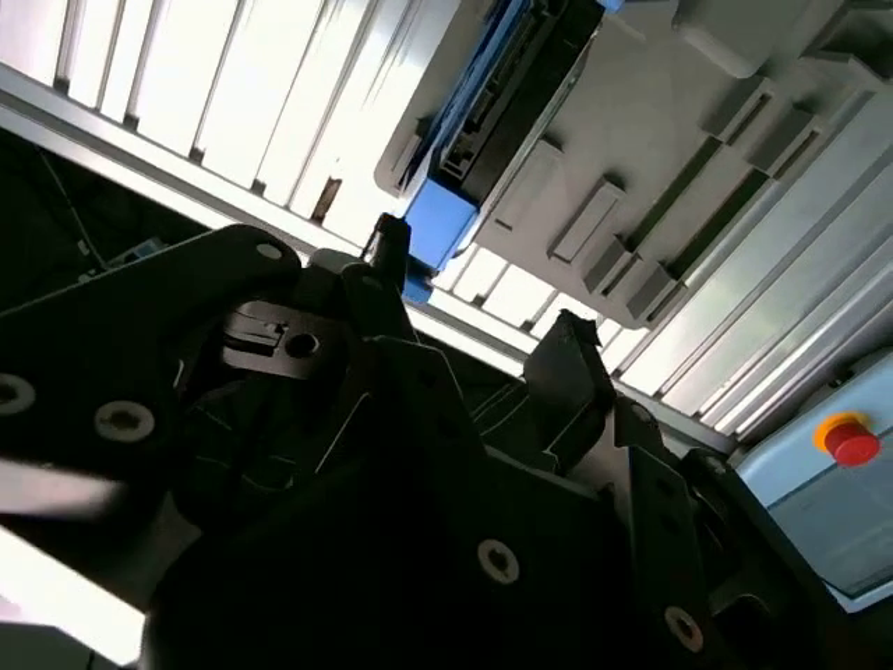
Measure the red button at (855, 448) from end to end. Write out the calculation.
True size ~ 3.0 cm
Edge pixels: (834, 427), (868, 461)
Size in the image = sqrt((868 - 834)**2 + (461 - 427)**2) = 48 px
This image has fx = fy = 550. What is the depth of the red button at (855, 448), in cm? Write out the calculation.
Distance from the camera = focal length * true size / size in the image = 550 * 3.0 / 48 = 34.4 cm
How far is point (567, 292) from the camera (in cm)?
36.4
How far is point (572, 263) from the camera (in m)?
0.344
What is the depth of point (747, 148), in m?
0.313
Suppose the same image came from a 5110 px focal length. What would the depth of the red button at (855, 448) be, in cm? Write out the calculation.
Distance from the camera = focal length * true size / size in the image = 5110 * 3.0 / 48 = 319.4 cm
